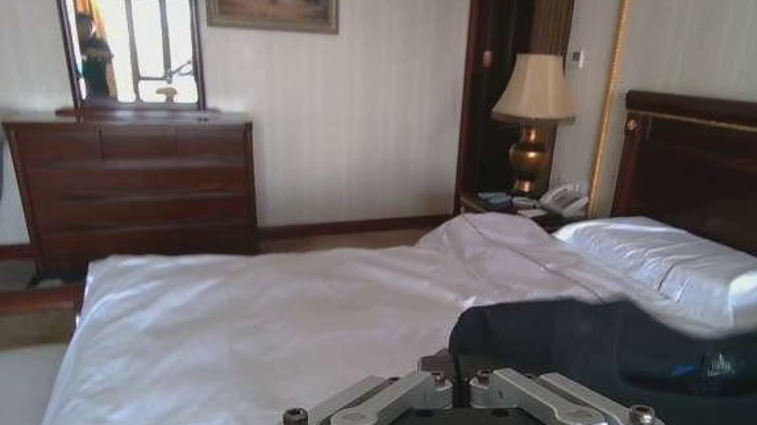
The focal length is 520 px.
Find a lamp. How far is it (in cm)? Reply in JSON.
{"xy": [536, 100], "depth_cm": 250.3}
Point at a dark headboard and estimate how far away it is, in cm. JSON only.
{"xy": [744, 175], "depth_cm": 183.4}
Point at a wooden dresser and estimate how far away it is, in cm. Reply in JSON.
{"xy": [121, 182], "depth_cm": 271.2}
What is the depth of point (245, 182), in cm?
297.1
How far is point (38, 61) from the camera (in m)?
2.760
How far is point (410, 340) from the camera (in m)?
1.242
